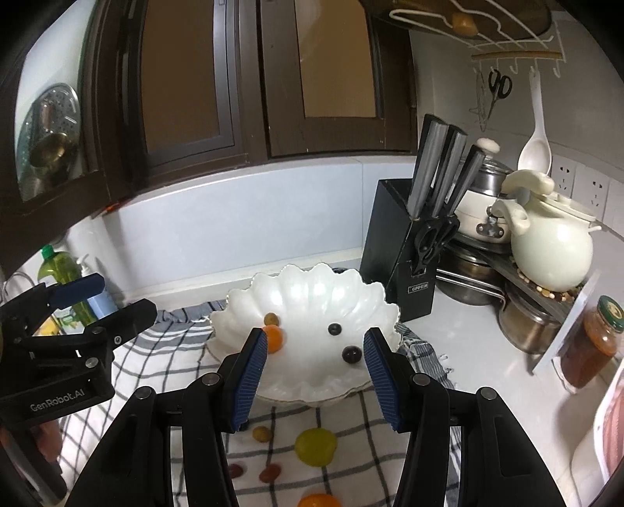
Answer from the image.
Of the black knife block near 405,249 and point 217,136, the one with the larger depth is point 217,136.
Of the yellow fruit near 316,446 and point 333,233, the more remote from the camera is point 333,233.
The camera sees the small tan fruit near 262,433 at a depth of 0.234 meters.
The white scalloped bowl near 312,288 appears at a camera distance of 0.448 meters.
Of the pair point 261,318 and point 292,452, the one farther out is point 261,318.
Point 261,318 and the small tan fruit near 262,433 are 0.216 meters apart.
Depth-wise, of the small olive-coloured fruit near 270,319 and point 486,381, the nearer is point 486,381.
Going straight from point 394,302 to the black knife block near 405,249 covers 0.100 meters.
